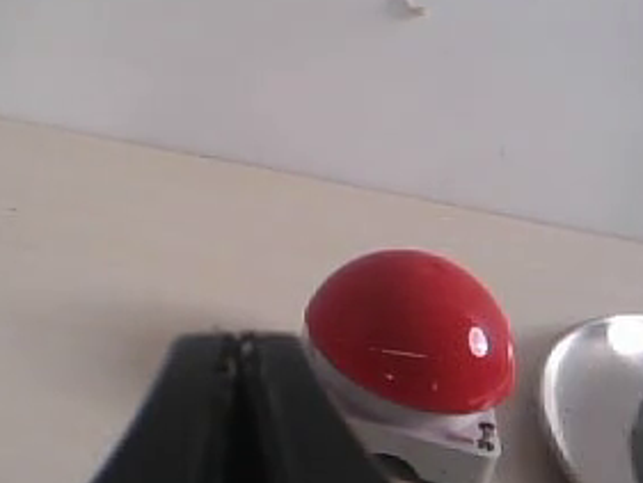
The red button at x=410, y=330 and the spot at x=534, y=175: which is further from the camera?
spot at x=534, y=175
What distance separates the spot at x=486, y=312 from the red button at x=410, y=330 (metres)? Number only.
0.035
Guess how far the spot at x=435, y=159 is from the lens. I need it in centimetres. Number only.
68.3
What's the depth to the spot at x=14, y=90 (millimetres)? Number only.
641
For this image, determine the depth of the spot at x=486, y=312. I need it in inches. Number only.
18.5
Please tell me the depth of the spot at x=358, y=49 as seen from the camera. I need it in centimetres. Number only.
63.7
